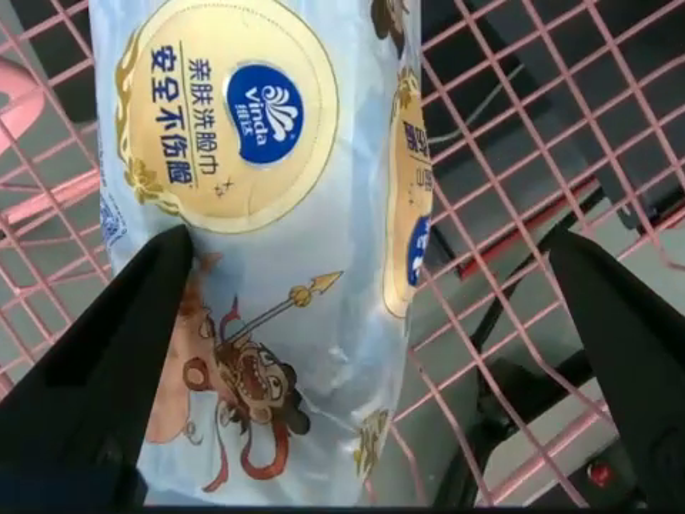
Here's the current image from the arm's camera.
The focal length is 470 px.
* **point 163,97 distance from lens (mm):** 111
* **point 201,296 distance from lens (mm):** 125
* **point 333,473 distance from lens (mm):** 130
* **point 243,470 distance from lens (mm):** 129
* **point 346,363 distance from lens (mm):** 128
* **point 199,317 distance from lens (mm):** 127
